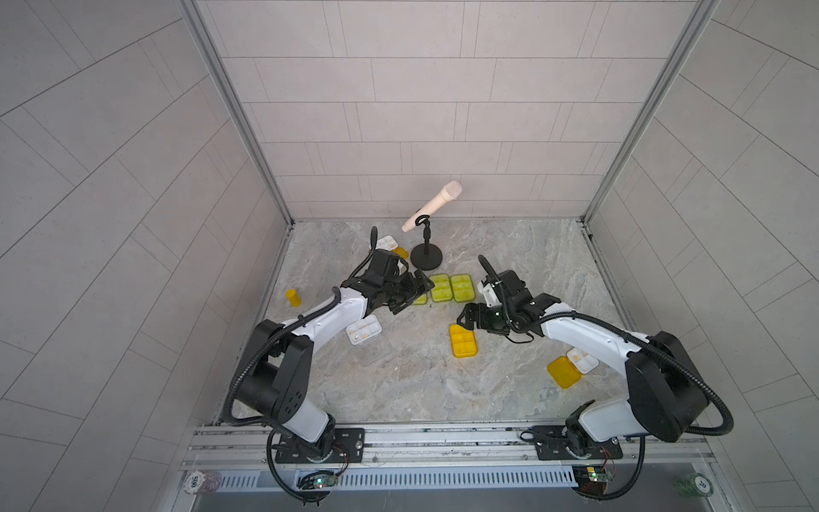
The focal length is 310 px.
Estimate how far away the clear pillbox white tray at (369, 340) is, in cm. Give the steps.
Actual size ≈ 8.7 cm
Edges: (355, 347), (383, 333)
Size in the image = √((383 − 355)² + (347 − 333)²) = 31 px
Distance from the camera = focal length × actual size ÷ size in the image = 310 × 8.7 ÷ 31 = 87.0 cm
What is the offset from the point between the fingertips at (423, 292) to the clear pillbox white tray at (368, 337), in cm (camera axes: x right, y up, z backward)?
-15.8, -13.1, -1.7
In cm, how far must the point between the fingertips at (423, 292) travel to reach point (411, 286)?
10.7
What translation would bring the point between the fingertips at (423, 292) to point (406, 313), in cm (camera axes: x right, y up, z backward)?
-5.3, -7.7, -8.3
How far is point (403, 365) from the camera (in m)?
0.869
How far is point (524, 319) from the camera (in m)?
0.637
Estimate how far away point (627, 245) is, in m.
1.042
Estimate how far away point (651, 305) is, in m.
0.933
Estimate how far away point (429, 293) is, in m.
1.006
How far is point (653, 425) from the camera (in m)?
0.453
